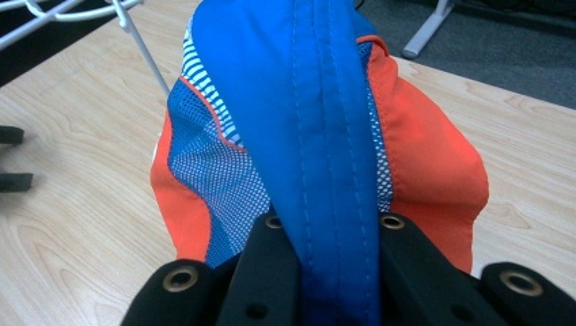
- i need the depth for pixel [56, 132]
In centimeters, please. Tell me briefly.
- Pixel [56, 132] sits 41.9 cm from the camera.
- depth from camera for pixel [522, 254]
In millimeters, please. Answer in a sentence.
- From where the picture was taken, pixel [522, 254] is about 274 mm away.
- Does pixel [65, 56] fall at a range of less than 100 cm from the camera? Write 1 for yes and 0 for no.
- 1
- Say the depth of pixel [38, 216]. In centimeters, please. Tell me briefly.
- Looking through the camera, pixel [38, 216] is about 34.2 cm away.
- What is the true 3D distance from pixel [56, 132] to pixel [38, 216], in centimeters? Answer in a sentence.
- In the real scene, pixel [56, 132] and pixel [38, 216] are separated by 13.8 cm, point to point.
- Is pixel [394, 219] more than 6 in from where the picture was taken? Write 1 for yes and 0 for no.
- 0
